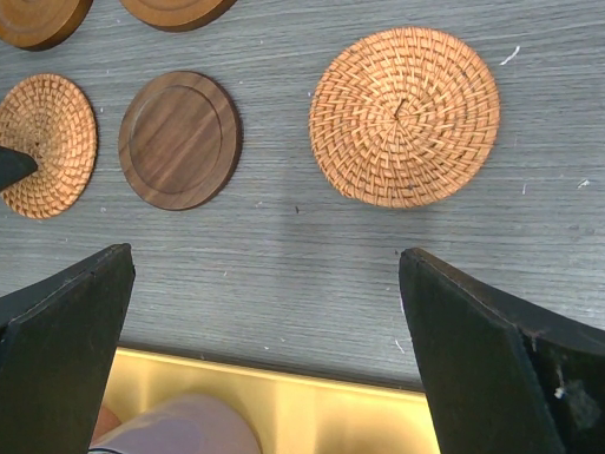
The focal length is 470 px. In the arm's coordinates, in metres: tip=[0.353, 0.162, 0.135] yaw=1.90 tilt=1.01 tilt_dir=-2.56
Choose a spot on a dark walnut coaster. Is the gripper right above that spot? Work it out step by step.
Dark walnut coaster: pixel (181, 136)
Where the gripper would land: (345, 250)
Gap right in the picture ≈ -0.102 m
Gap up in the picture ≈ 0.072 m
Picture right, in the arm's axes = (cos(yaw), sin(yaw)) = (cos(1.90), sin(1.90)) = (-0.323, 0.946)
Picture up, in the arm's axes = (-sin(yaw), cos(yaw)) = (-0.946, -0.323)
Move = gap right × picture right + gap up × picture up = -0.102 × (-0.323, 0.946) + 0.072 × (-0.946, -0.323) = (-0.035, -0.120) m
Goal = tip + move = (0.353, 0.162) + (-0.035, -0.120) = (0.318, 0.042) m
Length of the move = √((-0.035)² + (-0.120)²) = 0.125 m
Lined up (within 0.02 m)? 0.125 ≥ 0.02, so no
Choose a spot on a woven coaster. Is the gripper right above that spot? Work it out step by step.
Woven coaster: pixel (403, 119)
Where the gripper would land: (345, 250)
Gap right in the picture ≈ 0.034 m
Gap up in the picture ≈ 0.070 m
Picture right, in the arm's axes = (cos(yaw), sin(yaw)) = (cos(1.90), sin(1.90)) = (-0.323, 0.946)
Picture up, in the arm's axes = (-sin(yaw), cos(yaw)) = (-0.946, -0.323)
Move = gap right × picture right + gap up × picture up = 0.034 × (-0.323, 0.946) + 0.070 × (-0.946, -0.323) = (-0.077, 0.010) m
Goal = tip + move = (0.353, 0.162) + (-0.077, 0.010) = (0.276, 0.172) m
Length of the move = √((-0.077)² + 0.010²) = 0.078 m
Lined up (within 0.02 m)? 0.078 ≥ 0.02, so no
